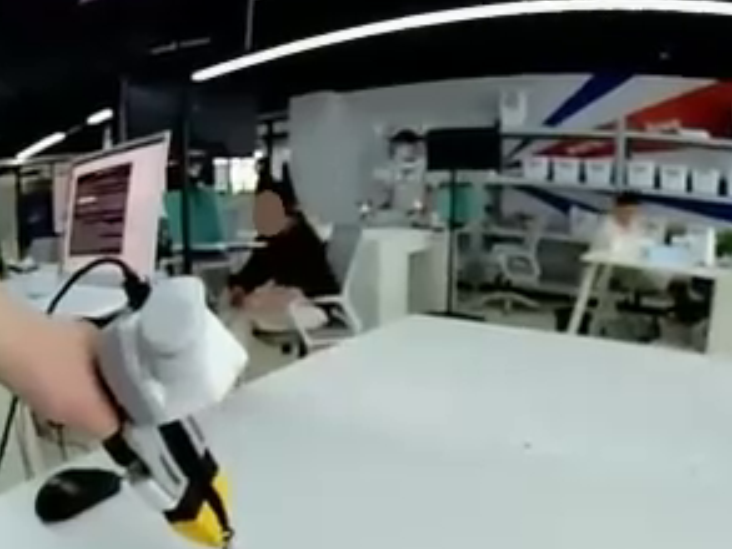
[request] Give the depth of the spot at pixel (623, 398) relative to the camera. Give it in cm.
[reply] 75.8cm
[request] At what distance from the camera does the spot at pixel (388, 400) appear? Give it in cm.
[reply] 78.2cm
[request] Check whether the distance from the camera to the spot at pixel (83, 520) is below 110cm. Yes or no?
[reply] yes
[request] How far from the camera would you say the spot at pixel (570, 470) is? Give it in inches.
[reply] 21.4in
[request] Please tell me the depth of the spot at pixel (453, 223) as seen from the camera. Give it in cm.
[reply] 405.9cm
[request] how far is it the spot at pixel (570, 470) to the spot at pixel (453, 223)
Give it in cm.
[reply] 359.7cm
